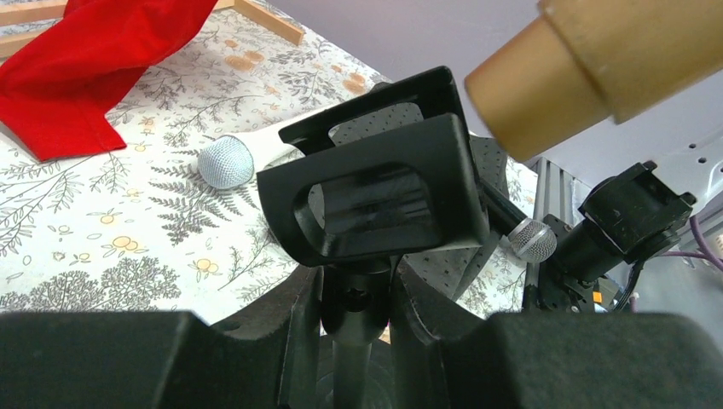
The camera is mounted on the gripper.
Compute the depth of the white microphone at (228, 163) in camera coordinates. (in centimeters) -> 31.0 centimeters
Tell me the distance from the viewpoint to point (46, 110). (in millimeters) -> 310 millimeters
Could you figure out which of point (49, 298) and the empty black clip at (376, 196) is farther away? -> point (49, 298)
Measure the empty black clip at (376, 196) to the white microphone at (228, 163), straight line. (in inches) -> 10.0 inches
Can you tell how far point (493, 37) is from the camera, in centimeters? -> 65.4 centimeters
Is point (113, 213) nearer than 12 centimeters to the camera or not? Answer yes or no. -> no
